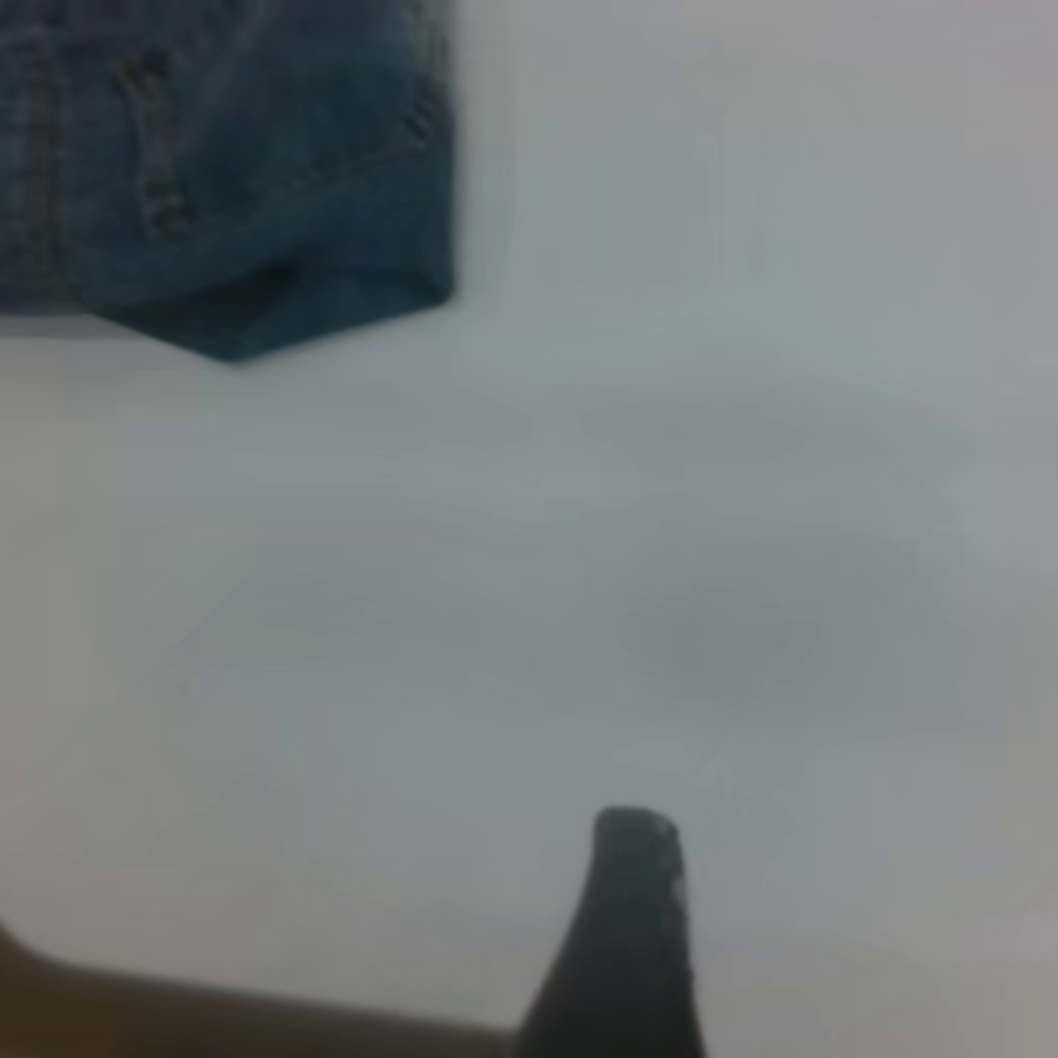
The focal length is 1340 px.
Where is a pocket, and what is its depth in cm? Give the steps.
Pixel: (267, 100)
Endpoints: (137, 130), (429, 70)
Size in the image = sqrt((429 - 137)^2 + (130 - 70)^2) = 298 px
Physical size ≈ 11.8 cm
Distance = focal length * physical size / size in the image = 1340 * 11.8 / 298 = 53.1 cm
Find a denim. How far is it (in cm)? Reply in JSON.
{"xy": [210, 175], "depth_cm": 51.9}
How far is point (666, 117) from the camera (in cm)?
57.2
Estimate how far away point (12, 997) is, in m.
0.434
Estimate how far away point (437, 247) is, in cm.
52.6
